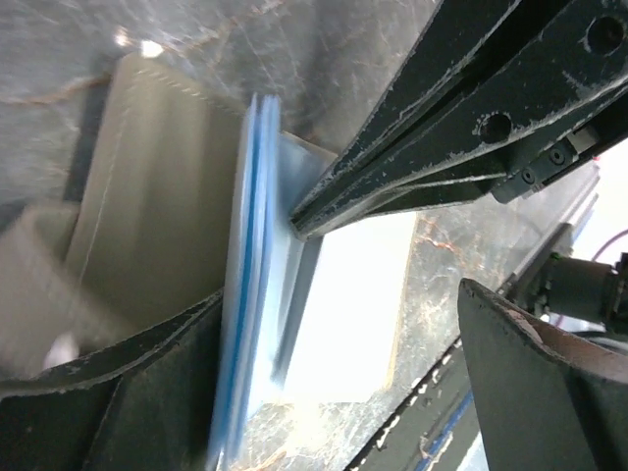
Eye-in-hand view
point column 47, row 19 camera range - 10.6 cm
camera distance difference point column 165, row 60 vs point column 90, row 446 - 6.2 cm
distance from camera to point column 453, row 234 - 27.8 cm
